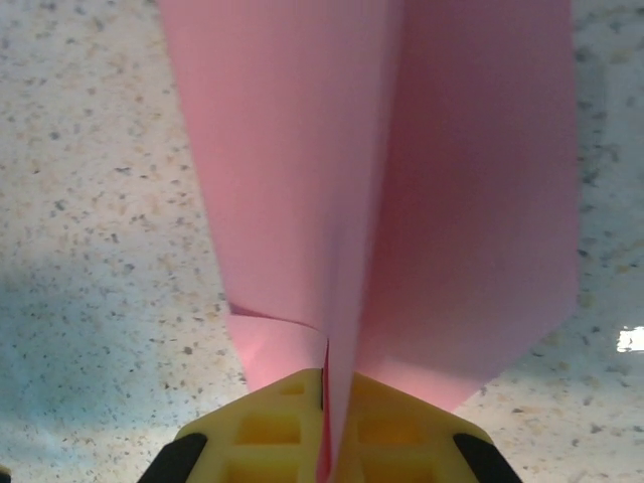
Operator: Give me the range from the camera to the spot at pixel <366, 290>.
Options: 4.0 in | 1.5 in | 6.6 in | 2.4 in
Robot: 4.0 in
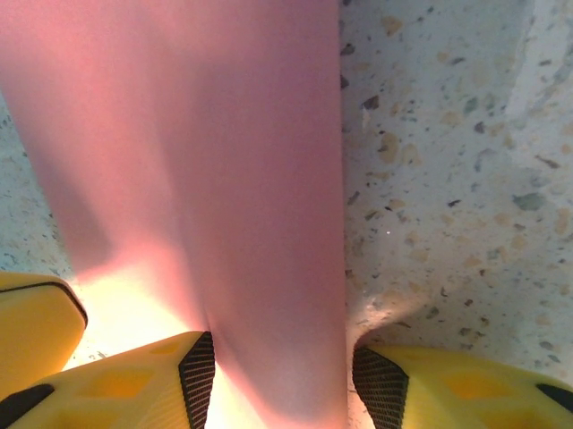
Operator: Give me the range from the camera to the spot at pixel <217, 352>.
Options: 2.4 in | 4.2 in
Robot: 4.2 in
